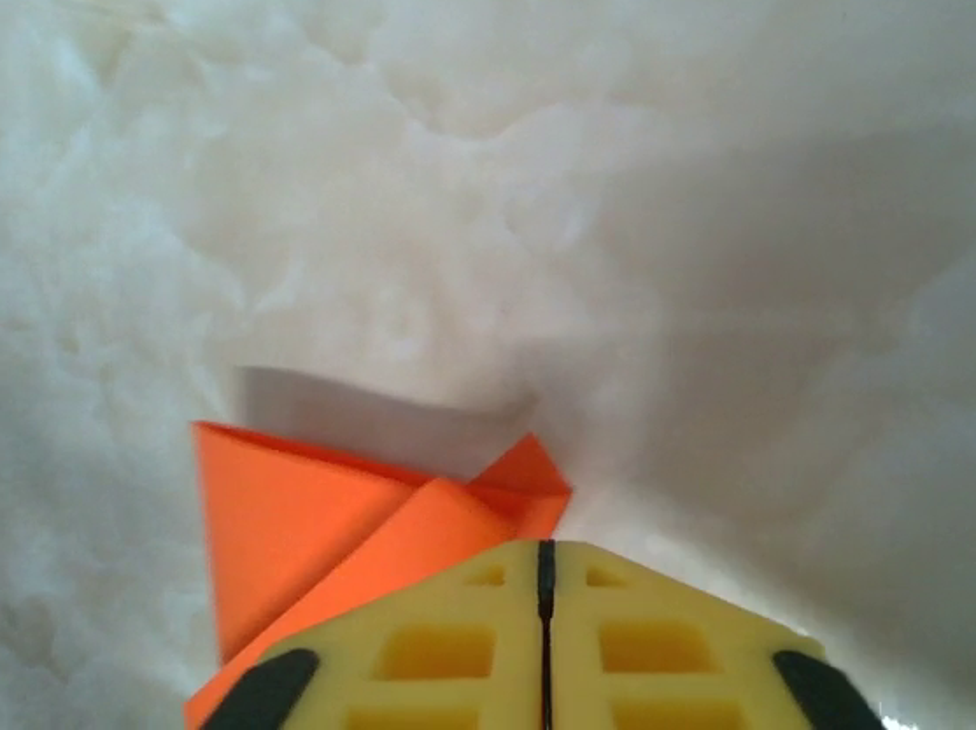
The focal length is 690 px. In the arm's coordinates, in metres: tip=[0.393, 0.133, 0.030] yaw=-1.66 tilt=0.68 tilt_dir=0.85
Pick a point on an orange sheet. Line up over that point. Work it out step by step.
Orange sheet: pixel (318, 529)
Where the gripper would land: (610, 535)
Offset right in the picture ~ -0.053 m
Offset up in the picture ~ -0.006 m
Picture right, in the arm's axes = (cos(yaw), sin(yaw)) = (cos(-1.66), sin(-1.66)) = (-0.089, -0.996)
Picture up, in the arm's axes = (-sin(yaw), cos(yaw)) = (0.996, -0.089)
Move = offset right * picture right + offset up * picture up = -0.053 * (-0.089, -0.996) + (-0.006) * (0.996, -0.089) = (-0.001, 0.053) m
Goal = tip + move = (0.393, 0.133) + (-0.001, 0.053) = (0.392, 0.186) m
Distance to move = sqrt((-0.001)**2 + 0.053**2) = 0.053 m
Lined up to begin with (within 0.02 m)? 0.053 >= 0.02, so no
